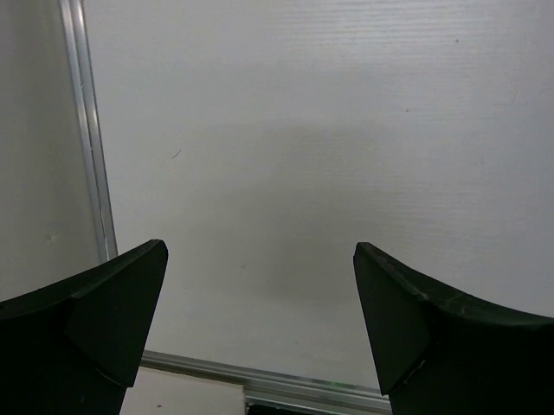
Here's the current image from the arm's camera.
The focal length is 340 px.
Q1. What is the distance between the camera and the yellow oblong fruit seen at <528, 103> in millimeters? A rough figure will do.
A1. I don't see any yellow oblong fruit in this image.

